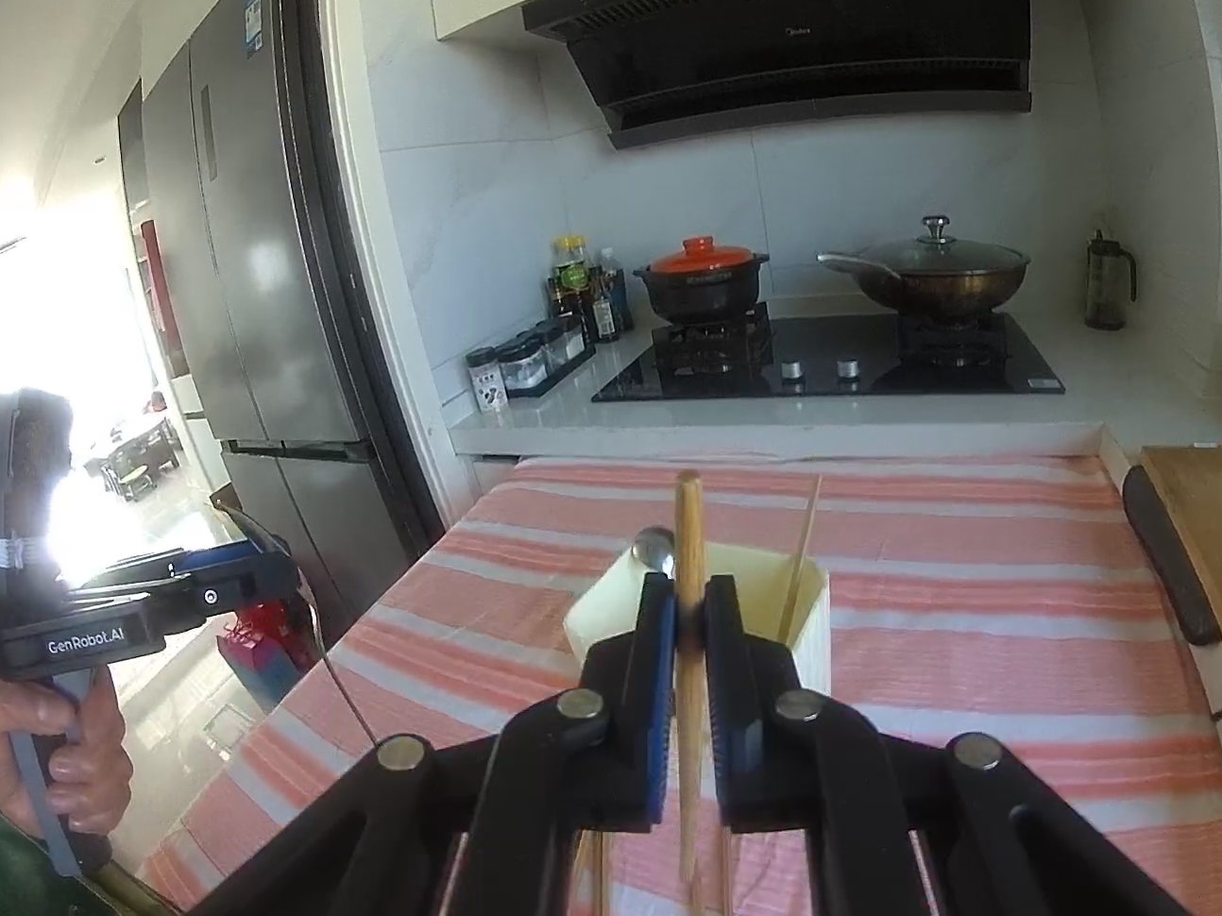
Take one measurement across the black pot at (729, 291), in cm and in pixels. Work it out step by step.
Real span ≈ 20.0 cm
Edge pixels: (649, 298), (759, 284)
Span in the image = √((759 − 649)² + (298 − 284)²) = 111 px
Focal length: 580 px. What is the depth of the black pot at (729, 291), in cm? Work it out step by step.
Depth = focal length × real span ÷ span in the image = 580 × 20.0 ÷ 111 = 104.5 cm
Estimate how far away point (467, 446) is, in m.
0.981
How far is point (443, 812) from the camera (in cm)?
6.5
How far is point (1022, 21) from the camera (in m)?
0.708
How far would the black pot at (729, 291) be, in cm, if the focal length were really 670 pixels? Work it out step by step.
Depth = focal length × real span ÷ span in the image = 670 × 20.0 ÷ 111 = 120.7 cm
